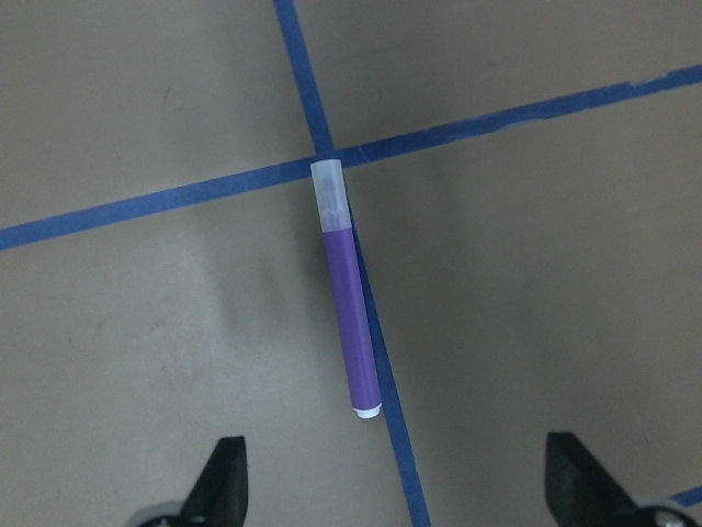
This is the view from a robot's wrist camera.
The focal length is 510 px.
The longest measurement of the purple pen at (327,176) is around 5.2 inches.
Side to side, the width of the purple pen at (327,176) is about 0.6 inches.
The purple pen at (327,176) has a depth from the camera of 10.1 inches.
